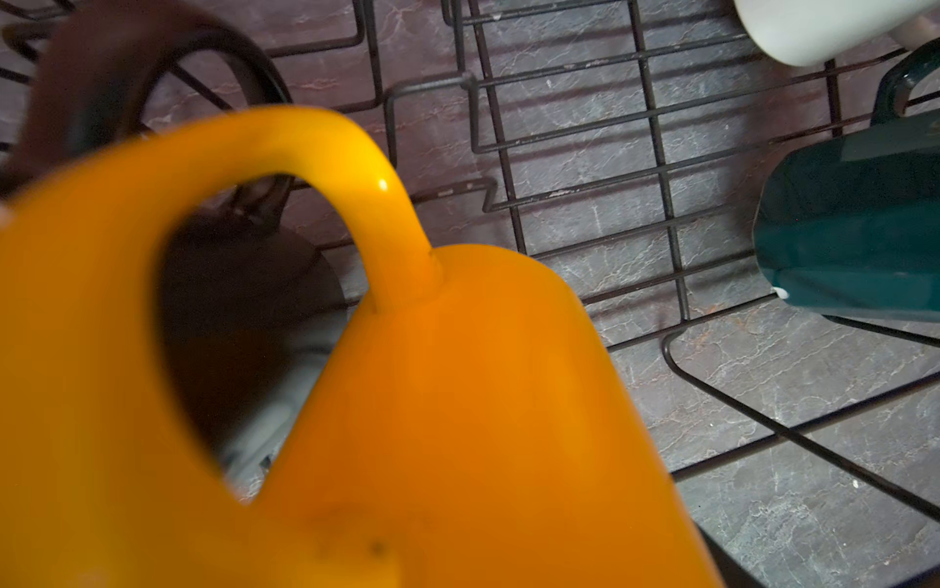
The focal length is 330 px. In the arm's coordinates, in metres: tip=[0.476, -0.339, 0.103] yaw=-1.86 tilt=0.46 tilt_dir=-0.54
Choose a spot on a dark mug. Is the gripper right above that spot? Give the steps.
Dark mug: pixel (847, 223)
Where the gripper would land: (443, 389)
Gap right in the picture ≈ 0.162 m
Gap up in the picture ≈ 0.076 m
Picture right, in the arm's axes = (cos(yaw), sin(yaw)) = (cos(-1.86), sin(-1.86)) = (-0.285, -0.958)
Picture up, in the arm's axes = (-sin(yaw), cos(yaw)) = (0.958, -0.285)
Move = gap right × picture right + gap up × picture up = 0.162 × (-0.285, -0.958) + 0.076 × (0.958, -0.285) = (0.027, -0.177) m
Goal = tip + move = (0.476, -0.339) + (0.027, -0.177) = (0.503, -0.516) m
Distance to move = √(0.027² + (-0.177)²) = 0.179 m
Lined up (within 0.02 m)? 0.179 ≥ 0.02, so no
